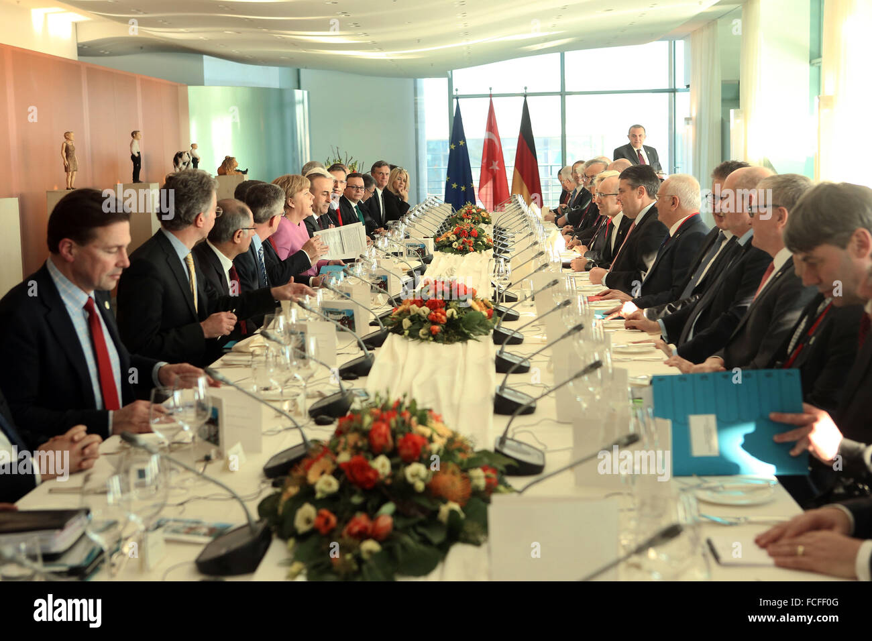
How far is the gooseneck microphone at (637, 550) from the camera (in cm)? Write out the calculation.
Edges: (578, 580), (684, 525)
Real span across the line of sight ≈ 18.4 cm
Apparent span = √((684 − 578)² + (580 − 525)²) = 119 px
Focal length ≈ 830 px
Distance from the camera = focal length × real span ÷ apparent span = 830 × 18.4 ÷ 119 = 128.3 cm
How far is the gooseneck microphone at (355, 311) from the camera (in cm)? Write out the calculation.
Edges: (324, 290), (381, 345)
Real span across the line of sight ≈ 33.2 cm
Apparent span = √((381 − 324)² + (345 − 290)²) = 79 px
Distance from the camera = focal length × real span ÷ apparent span = 830 × 33.2 ÷ 79 = 348.8 cm
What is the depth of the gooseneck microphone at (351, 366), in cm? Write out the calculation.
Edges: (303, 301), (345, 380)
Real span across the line of sight ≈ 32.1 cm
Apparent span = √((345 − 303)² + (380 − 301)²) = 89 px
Distance from the camera = focal length × real span ÷ apparent span = 830 × 32.1 ÷ 89 = 299.4 cm
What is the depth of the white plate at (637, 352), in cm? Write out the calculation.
Edges: (611, 352), (660, 350)
Real span across the line of sight ≈ 19.4 cm
Apparent span = √((660 − 611)² + (352 − 350)²) = 49 px
Distance from the camera = focal length × real span ÷ apparent span = 830 × 19.4 ÷ 49 = 328.6 cm
